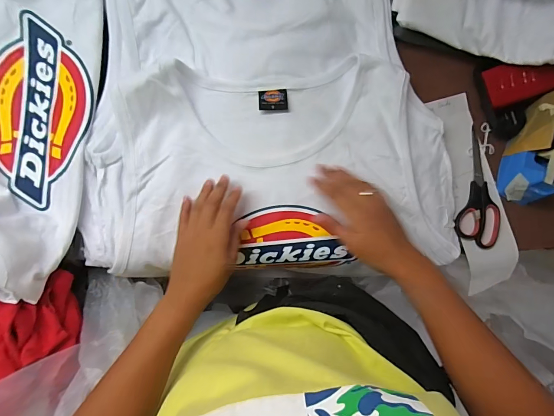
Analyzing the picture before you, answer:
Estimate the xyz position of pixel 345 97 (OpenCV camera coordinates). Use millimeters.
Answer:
(100, -156, 466)

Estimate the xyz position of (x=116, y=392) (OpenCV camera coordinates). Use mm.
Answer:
(-149, 174, 325)

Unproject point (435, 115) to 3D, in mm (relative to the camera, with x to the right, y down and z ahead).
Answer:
(239, -139, 481)

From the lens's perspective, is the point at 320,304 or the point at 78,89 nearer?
the point at 320,304

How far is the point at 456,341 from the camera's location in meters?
0.338

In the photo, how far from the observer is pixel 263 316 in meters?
0.368

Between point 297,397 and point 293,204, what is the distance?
0.896ft

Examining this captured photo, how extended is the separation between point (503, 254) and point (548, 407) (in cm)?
23.1

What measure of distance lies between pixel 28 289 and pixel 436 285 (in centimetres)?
45.9

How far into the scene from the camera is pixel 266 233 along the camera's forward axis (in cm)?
45.6

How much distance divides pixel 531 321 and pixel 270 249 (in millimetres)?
576

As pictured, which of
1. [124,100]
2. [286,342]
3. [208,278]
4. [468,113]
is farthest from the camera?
[468,113]

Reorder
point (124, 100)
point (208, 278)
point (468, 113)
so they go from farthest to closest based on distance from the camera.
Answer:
point (468, 113), point (124, 100), point (208, 278)

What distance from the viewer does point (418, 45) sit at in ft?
1.632

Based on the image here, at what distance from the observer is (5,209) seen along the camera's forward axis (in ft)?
1.411

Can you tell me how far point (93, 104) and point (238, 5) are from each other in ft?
0.779

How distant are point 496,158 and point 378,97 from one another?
0.212 meters

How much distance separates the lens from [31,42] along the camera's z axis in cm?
46.1

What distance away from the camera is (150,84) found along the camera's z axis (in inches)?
16.92

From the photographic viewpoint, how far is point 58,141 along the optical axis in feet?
1.486

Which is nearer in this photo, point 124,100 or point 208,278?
point 208,278

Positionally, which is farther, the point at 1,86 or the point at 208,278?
the point at 1,86

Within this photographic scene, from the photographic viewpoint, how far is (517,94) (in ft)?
1.505
